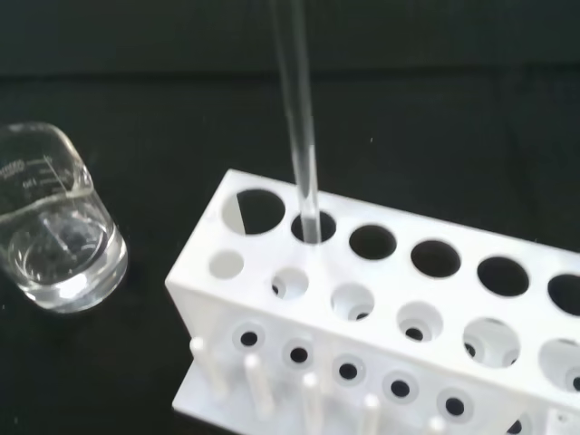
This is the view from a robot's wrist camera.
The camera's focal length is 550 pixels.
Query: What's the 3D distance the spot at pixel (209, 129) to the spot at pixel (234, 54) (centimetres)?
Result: ~9.0 cm.
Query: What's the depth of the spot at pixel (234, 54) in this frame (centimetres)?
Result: ~47.6 cm.
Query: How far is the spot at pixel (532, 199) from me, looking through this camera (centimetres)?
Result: ~36.8 cm.
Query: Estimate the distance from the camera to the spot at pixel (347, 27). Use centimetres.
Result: ~48.9 cm.
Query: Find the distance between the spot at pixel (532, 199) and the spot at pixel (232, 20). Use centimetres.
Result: ~30.3 cm.
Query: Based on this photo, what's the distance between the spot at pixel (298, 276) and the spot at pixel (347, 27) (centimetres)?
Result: ~31.3 cm.
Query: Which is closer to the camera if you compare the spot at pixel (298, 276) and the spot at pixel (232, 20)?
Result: The spot at pixel (298, 276).
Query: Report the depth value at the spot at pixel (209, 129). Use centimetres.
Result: ~42.4 cm.
